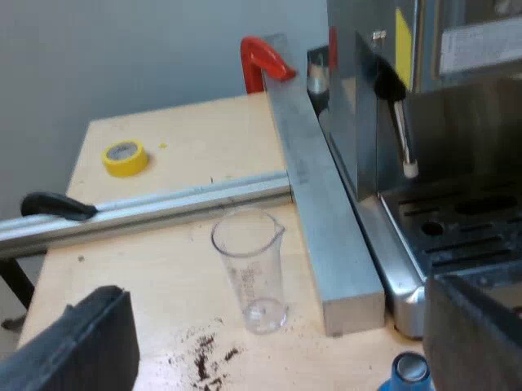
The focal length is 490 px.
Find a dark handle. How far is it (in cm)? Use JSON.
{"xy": [41, 203], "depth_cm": 54.1}
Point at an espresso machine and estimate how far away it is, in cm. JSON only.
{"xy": [422, 133], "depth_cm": 43.2}
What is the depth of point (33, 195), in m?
0.54
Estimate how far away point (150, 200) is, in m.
0.55
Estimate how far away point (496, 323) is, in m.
0.09
